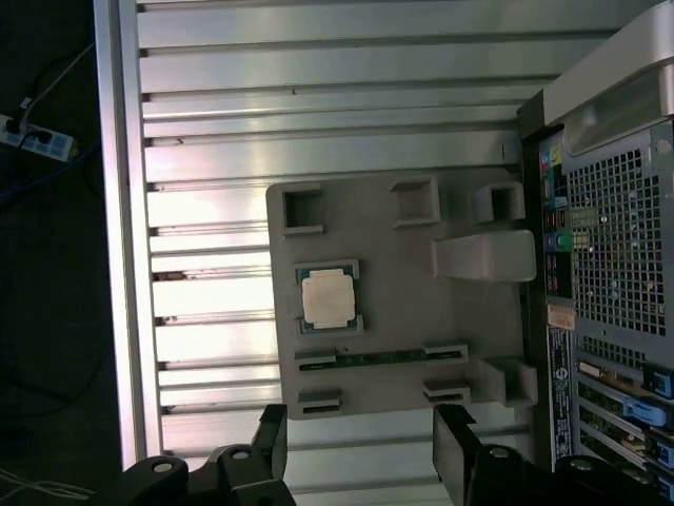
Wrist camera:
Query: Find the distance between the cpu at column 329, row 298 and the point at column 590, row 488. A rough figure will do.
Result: 27 centimeters
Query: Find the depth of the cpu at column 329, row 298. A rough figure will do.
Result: 35 centimeters
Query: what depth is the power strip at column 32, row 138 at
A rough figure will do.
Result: 115 centimeters
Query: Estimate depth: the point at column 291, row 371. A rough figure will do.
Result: 36 centimeters
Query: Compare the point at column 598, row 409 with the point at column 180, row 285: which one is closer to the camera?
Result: The point at column 598, row 409
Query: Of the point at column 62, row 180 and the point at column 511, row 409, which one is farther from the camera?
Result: The point at column 62, row 180
